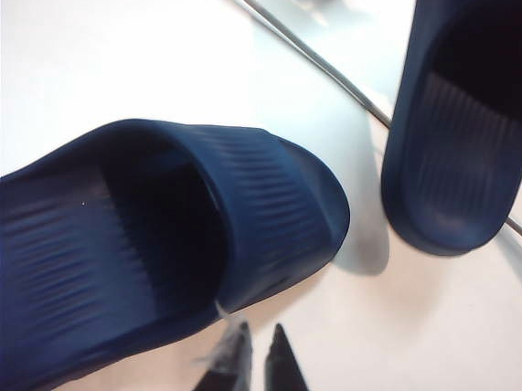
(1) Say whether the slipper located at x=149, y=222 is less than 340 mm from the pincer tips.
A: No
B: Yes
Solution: B
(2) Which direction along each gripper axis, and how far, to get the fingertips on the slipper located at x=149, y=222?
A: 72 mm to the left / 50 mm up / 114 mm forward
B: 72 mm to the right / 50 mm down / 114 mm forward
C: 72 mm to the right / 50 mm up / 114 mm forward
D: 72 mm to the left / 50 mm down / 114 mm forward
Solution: D
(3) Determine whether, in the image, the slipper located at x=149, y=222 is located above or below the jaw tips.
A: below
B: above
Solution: B
